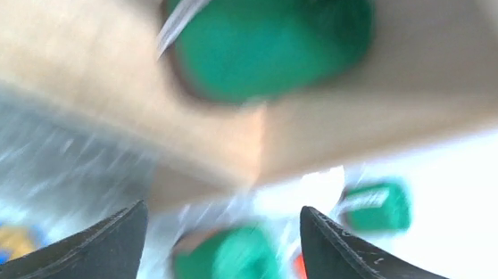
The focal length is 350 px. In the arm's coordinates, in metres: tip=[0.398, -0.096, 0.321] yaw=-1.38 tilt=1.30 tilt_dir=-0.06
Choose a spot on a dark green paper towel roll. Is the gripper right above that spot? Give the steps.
Dark green paper towel roll: pixel (264, 41)
Going straight down, the gripper lands at: (42, 255)
Offset right in the image: about 0.031 m
Offset up in the image: about 0.106 m
Image right, in the arm's axes = (cos(yaw), sin(yaw)) = (cos(-1.38), sin(-1.38)) = (0.190, -0.982)
Image up, in the arm's axes = (-sin(yaw), cos(yaw)) = (0.982, 0.190)
Move = offset right * image right + offset up * image up = 0.031 * (0.190, -0.982) + 0.106 * (0.982, 0.190) = (0.110, -0.010) m
New position = tip + move = (0.398, -0.096) + (0.110, -0.010) = (0.508, -0.106) m
Length of the move = sqrt(0.110^2 + (-0.010)^2) = 0.110 m
Lined up (within 0.02 m)? 0.110 >= 0.02, so no
